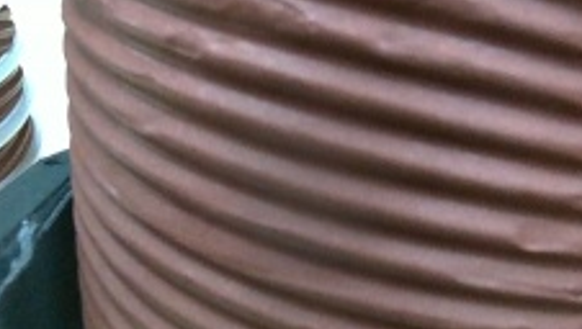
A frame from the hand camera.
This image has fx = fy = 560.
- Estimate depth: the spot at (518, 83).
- approximately 4.7 centimetres
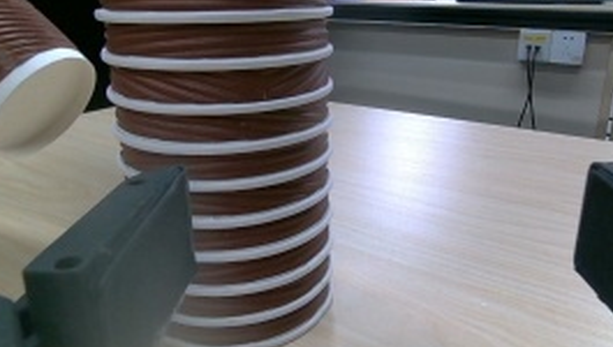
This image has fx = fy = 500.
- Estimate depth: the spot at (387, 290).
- approximately 23.7 centimetres
